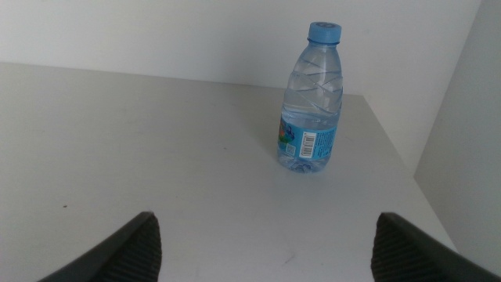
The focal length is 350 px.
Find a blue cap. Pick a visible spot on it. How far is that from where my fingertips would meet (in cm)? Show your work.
Where the fingertips would meet: at (270, 234), depth ~ 11.9 cm
Blue cap: at (324, 34), depth ~ 34.8 cm
Ahead = object depth - fingertip depth = 34.8 - 11.9 = 22.9 cm
Right of the fingertips ~ 6.6 cm
Down from the fingertips ~ -13.5 cm
Total distance = sqrt(ahead**2 + right**2 + down**2) = sqrt(22.9**2 + 6.6**2 + (-13.5)**2) = 27.4 cm
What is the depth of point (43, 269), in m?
0.282
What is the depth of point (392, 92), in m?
0.641
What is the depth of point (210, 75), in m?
0.634
